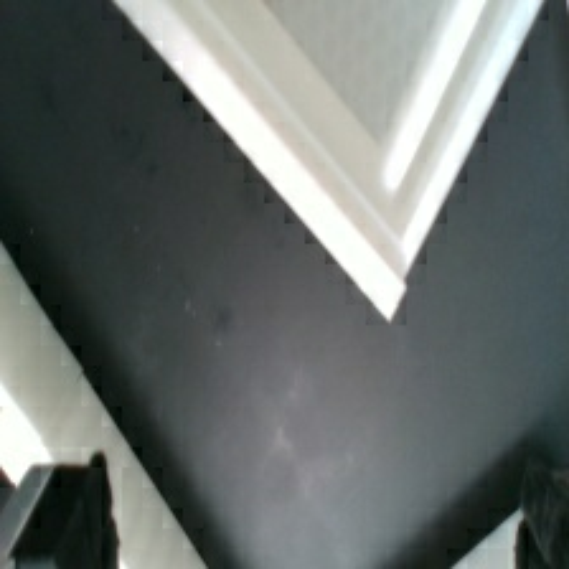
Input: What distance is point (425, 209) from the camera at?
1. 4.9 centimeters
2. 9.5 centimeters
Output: 2.
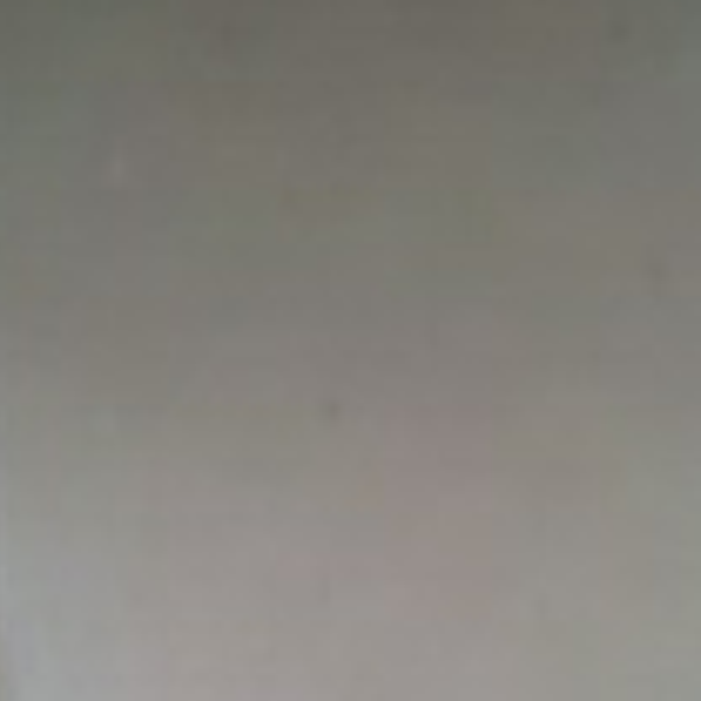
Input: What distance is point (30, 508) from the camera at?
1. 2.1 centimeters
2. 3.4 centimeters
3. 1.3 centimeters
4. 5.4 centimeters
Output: 4.
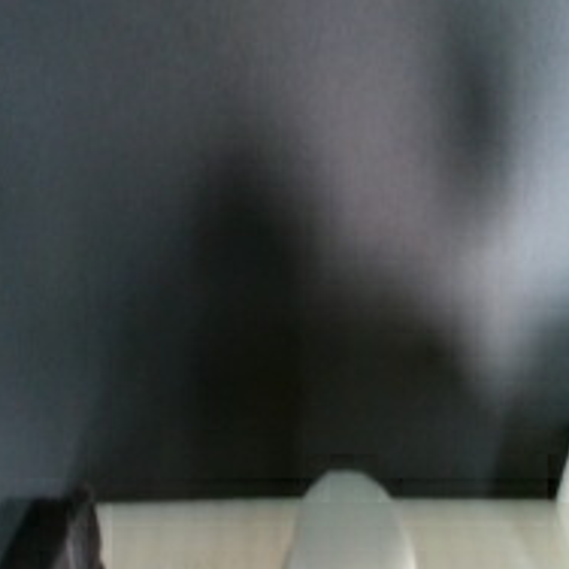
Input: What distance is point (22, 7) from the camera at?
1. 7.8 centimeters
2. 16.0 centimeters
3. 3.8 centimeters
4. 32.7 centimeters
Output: 1.
